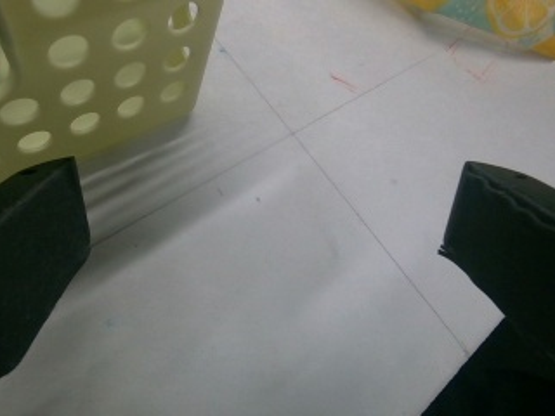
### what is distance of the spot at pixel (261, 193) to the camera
about 5.7in

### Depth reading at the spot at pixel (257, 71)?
about 6.6in

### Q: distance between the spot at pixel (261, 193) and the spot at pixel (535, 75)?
about 7.3in

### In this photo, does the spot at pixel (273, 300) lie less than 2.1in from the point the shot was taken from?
no

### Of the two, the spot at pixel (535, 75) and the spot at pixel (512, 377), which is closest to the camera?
the spot at pixel (512, 377)

